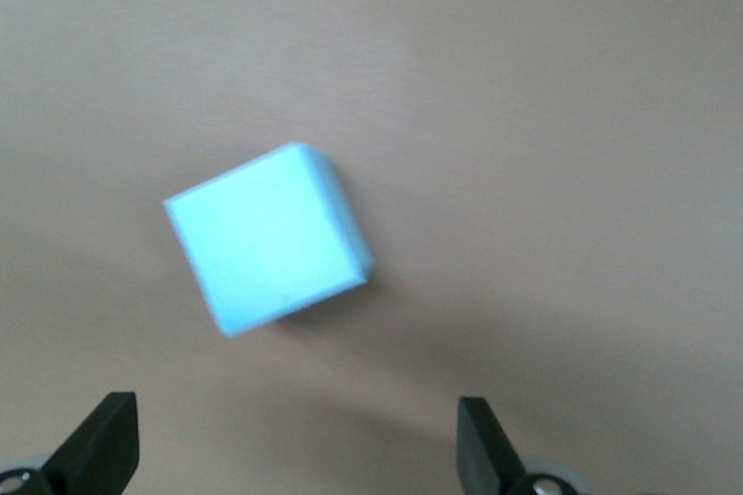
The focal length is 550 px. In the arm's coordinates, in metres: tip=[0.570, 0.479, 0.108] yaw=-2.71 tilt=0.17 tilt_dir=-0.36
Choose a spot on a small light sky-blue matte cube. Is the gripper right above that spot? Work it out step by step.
Small light sky-blue matte cube: at (268, 231)
Spot straight below the gripper: (342, 328)
Offset right in the image ≈ -0.021 m
Offset up in the image ≈ 0.052 m
Image right, in the arm's axes = (cos(yaw), sin(yaw)) = (cos(-2.71), sin(-2.71)) = (-0.908, -0.418)
Image up, in the arm's axes = (-sin(yaw), cos(yaw)) = (0.418, -0.908)
Move = offset right · image right + offset up · image up = -0.021 · (-0.908, -0.418) + 0.052 · (0.418, -0.908) = (0.041, -0.038) m
New position = tip + move = (0.570, 0.479) + (0.041, -0.038) = (0.611, 0.441) m
Distance to move = √(0.041² + (-0.038)²) = 0.056 m
Lined up (within 0.02 m)? 0.056 ≥ 0.02, so no
